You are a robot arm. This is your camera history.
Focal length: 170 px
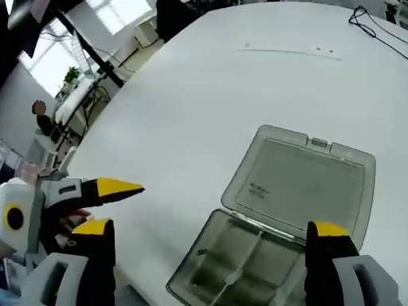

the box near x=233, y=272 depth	6.3 inches
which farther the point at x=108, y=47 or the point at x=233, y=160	The point at x=108, y=47
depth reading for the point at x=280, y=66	11.6 inches
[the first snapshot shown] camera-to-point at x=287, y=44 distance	12.8 inches
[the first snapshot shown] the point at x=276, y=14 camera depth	18.1 inches
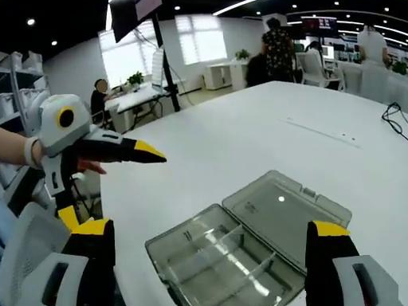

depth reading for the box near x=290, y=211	8.0 inches
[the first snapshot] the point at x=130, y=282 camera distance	7.8 inches
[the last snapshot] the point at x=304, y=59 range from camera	61.5 inches
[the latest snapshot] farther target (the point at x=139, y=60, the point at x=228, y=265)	The point at x=139, y=60
